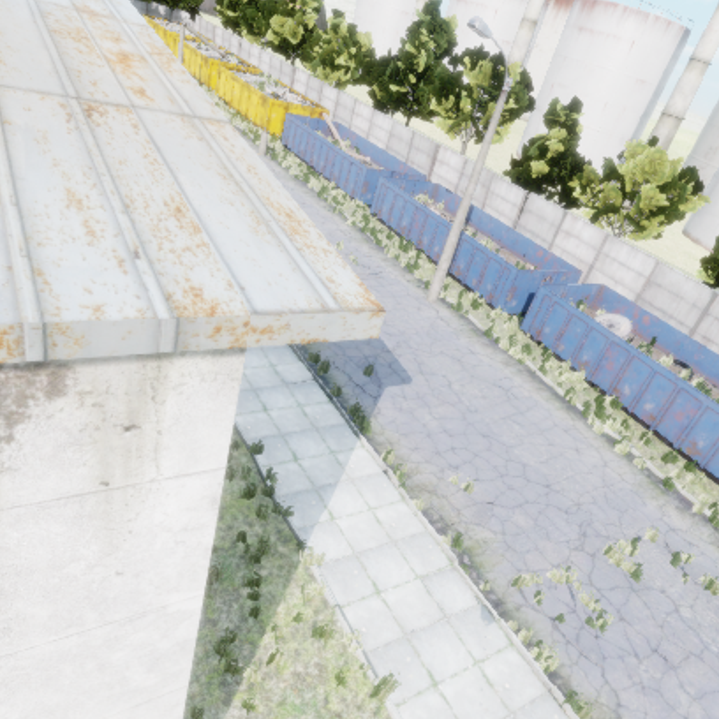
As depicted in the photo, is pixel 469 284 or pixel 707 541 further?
pixel 469 284

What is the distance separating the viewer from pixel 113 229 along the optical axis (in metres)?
2.97

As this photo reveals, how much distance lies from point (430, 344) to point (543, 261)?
34.2 feet

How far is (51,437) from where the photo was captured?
3.06 m

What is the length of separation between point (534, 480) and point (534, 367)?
22.1ft

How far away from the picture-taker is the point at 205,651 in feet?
31.1

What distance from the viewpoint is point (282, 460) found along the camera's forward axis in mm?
13820

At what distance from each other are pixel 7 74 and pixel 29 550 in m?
3.30

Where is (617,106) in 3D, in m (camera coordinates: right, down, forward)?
(28.33, -27.62, 61.31)

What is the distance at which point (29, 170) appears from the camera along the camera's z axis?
3.19m

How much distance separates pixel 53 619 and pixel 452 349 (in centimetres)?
1831

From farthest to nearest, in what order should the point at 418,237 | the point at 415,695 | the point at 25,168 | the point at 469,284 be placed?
1. the point at 418,237
2. the point at 469,284
3. the point at 415,695
4. the point at 25,168

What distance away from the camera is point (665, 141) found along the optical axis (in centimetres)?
5401

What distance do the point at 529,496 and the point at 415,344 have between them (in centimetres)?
758

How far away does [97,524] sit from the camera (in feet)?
11.7

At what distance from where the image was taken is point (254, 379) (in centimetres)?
1639

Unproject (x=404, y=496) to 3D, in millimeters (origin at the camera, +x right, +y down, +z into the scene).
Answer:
(1120, 3342, 13670)

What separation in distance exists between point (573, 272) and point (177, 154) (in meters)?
24.7

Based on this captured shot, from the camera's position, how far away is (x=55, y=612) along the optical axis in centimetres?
381

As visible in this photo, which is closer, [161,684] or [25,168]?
[25,168]

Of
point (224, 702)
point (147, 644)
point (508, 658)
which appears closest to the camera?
point (147, 644)

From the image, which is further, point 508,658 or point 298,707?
point 508,658

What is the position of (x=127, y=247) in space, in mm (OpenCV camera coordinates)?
(-1154, -558, 2879)
